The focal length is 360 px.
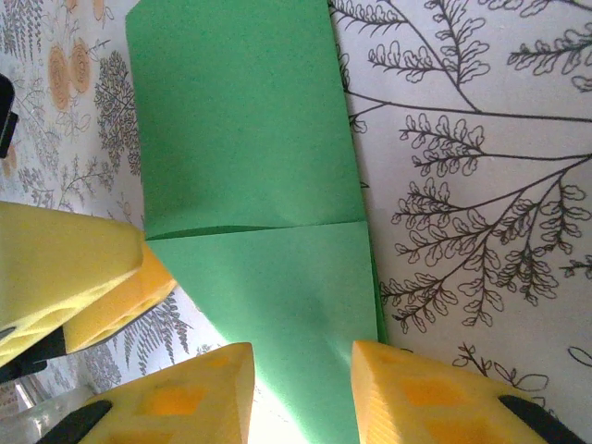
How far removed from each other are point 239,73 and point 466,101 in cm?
7.1

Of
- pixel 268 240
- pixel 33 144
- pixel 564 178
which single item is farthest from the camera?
pixel 33 144

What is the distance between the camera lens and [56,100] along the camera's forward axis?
243 millimetres

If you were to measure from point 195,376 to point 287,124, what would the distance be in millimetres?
70

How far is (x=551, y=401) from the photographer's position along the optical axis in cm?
7.2

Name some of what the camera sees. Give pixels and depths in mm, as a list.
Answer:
- paper (250, 157): 116 mm

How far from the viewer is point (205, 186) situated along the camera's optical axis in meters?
0.132

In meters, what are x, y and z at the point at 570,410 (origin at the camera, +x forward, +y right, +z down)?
(0.071, 0.054, 0.037)

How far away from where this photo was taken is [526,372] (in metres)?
0.075

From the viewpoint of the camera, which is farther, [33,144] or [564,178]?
[33,144]

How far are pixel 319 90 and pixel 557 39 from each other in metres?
0.053

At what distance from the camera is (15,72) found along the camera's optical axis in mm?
302

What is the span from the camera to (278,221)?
0.111 meters

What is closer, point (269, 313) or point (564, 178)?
point (564, 178)

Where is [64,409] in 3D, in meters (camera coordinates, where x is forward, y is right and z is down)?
(0.269, -0.177, 0.141)

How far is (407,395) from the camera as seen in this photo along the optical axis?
0.069 meters

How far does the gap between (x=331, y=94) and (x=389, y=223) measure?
0.122 ft

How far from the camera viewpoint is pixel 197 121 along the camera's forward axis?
132 millimetres
